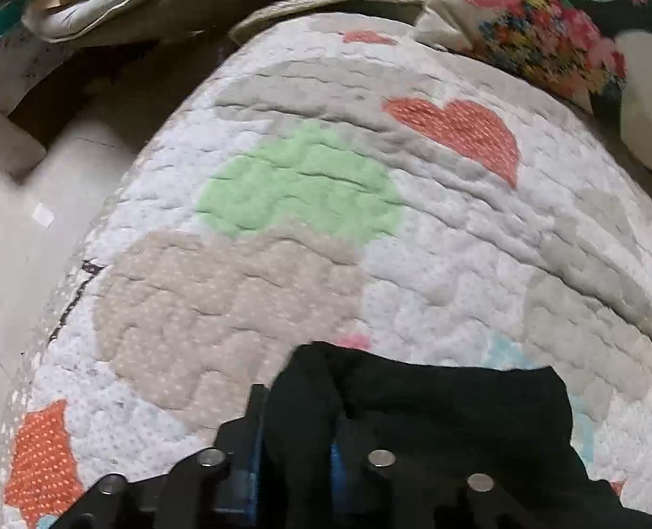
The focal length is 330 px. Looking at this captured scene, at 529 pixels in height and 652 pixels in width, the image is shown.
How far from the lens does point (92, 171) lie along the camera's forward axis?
0.64 metres

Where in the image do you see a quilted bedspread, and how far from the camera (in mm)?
[305, 240], 153 mm

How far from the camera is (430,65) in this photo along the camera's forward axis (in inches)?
8.49

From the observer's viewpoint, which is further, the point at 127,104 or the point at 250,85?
the point at 127,104

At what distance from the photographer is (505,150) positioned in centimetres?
18.2

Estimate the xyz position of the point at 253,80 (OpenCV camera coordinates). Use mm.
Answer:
(-49, -139, 213)

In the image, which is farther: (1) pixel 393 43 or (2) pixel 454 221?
(1) pixel 393 43

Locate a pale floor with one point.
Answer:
[0,240]

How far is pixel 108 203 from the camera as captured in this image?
0.19 metres

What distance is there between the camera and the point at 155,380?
4.85 inches

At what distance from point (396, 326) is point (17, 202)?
3.470 ft

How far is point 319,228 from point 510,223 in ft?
0.34

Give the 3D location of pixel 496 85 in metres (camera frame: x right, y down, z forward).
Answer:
(0.138, -0.147, 0.208)

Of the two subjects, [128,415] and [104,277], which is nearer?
[128,415]

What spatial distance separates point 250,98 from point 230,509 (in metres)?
0.23

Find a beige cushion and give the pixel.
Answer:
[134,0]

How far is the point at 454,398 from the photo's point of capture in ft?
0.39

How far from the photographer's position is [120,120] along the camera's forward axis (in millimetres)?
716

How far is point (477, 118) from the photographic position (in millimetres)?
192

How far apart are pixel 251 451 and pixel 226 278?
88 millimetres

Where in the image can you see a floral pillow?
(550, 32)
